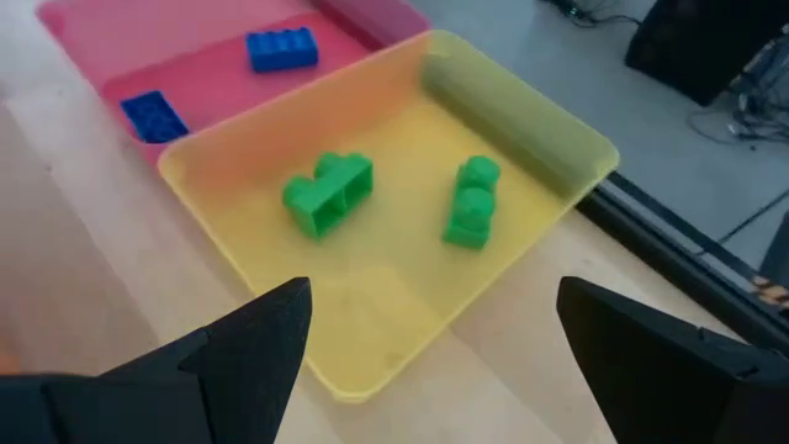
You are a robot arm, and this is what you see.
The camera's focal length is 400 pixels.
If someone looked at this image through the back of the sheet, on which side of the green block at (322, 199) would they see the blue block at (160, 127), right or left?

right

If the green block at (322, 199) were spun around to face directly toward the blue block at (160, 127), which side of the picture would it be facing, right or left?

left

